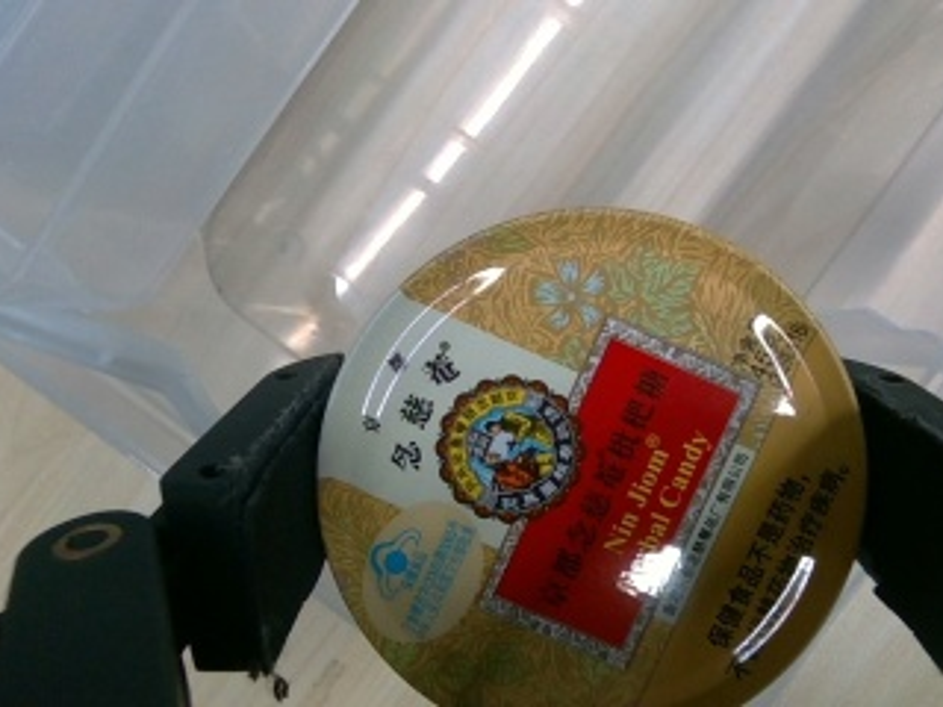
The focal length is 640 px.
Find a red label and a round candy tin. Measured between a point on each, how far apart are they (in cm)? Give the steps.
Red label: at (587, 558), depth ≈ 7.9 cm
Round candy tin: at (593, 461), depth ≈ 7.8 cm
Gap in the image plane ≈ 1.2 cm
Depth gap = 7.9 - 7.8 = 0.1 cm
Distance = √(gap in the image plane² + depth gap²) = √(1.2² + 0.1²) = 1.2 cm
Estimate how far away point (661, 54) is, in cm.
20.5
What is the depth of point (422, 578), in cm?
8.0
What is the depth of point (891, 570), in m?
0.08
